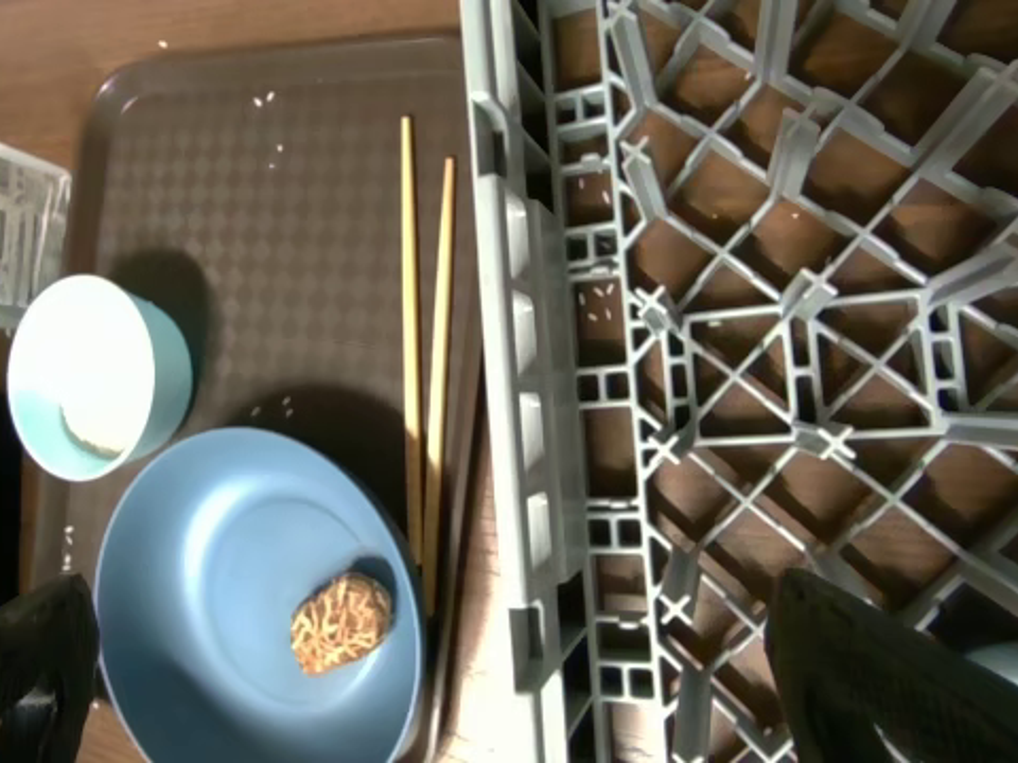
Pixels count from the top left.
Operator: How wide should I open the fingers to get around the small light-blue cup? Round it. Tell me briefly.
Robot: Approximately 12 centimetres.
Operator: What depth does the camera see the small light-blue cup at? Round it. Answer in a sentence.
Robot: Its depth is about 42 centimetres.
